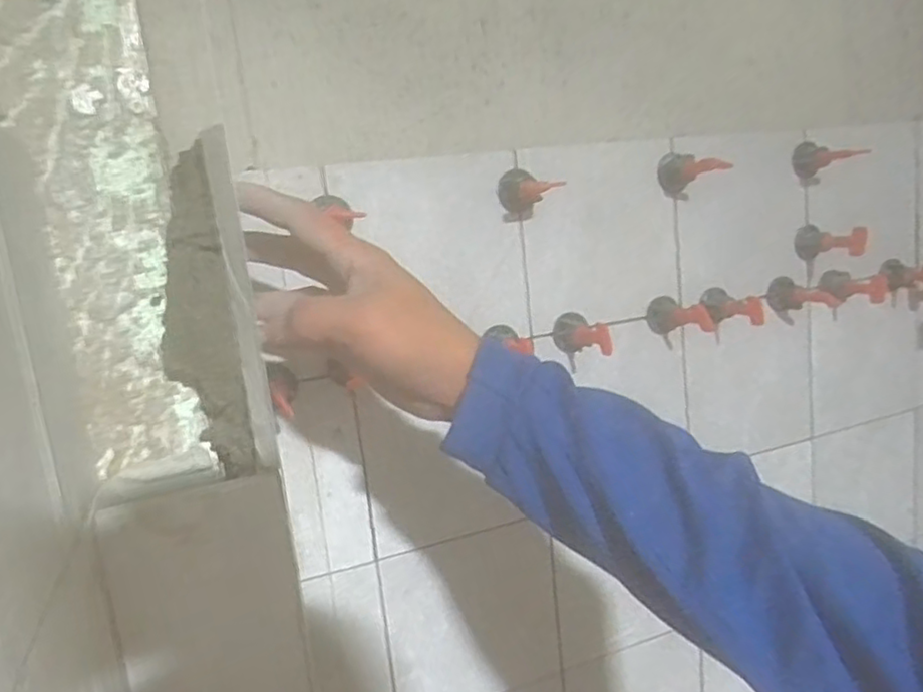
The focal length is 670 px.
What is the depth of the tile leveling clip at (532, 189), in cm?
49.5
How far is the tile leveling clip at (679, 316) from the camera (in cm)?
55.3
